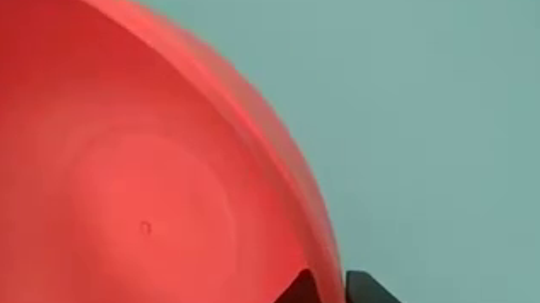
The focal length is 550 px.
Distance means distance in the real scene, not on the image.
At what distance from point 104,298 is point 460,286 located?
25.4 centimetres

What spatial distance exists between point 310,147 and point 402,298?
115 millimetres

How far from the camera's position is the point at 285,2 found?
39.6 cm

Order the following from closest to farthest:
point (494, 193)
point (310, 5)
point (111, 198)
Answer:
point (111, 198) < point (494, 193) < point (310, 5)

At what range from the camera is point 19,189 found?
0.145 m

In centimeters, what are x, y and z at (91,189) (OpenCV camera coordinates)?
(-4.7, 1.0, 14.5)

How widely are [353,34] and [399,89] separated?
0.049 meters

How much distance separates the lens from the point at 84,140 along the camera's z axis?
0.140m

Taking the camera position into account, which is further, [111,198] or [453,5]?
[453,5]

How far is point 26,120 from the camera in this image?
0.137 metres

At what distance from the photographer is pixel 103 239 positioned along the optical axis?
14.7 centimetres

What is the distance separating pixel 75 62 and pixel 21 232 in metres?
0.052

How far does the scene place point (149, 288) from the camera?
14.4 cm

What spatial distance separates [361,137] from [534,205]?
113 millimetres

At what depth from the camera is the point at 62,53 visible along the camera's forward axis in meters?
0.123

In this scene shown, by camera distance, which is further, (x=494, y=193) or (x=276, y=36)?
(x=276, y=36)

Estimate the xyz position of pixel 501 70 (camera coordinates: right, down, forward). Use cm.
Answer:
(14.5, -5.0, 35.2)

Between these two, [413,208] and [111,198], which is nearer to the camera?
[111,198]

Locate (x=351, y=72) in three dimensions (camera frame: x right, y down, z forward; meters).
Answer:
(0.054, -0.052, 0.376)

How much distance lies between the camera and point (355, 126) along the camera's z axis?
1.212 ft

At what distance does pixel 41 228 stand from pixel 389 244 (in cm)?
24.9

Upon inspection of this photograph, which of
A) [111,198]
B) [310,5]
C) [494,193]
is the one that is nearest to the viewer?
[111,198]

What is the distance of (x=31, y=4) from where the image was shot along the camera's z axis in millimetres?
112
